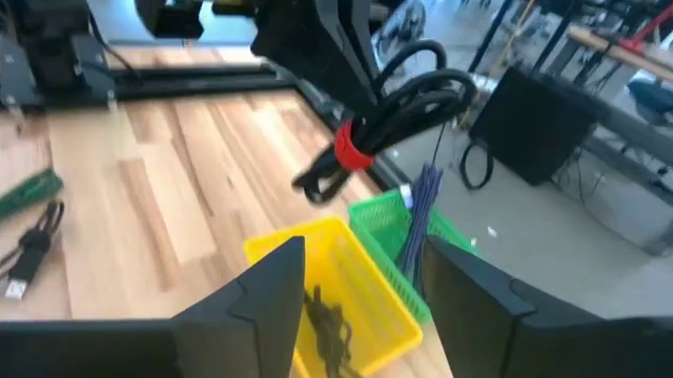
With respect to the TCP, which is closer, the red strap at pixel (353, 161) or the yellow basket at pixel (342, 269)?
the red strap
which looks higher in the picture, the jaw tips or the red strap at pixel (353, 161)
the red strap at pixel (353, 161)
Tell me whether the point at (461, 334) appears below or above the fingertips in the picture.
below
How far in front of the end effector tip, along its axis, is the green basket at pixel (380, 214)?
0.302 meters
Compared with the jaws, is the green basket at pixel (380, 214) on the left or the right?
right
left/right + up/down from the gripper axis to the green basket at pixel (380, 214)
right 0.048 meters and down 0.126 meters
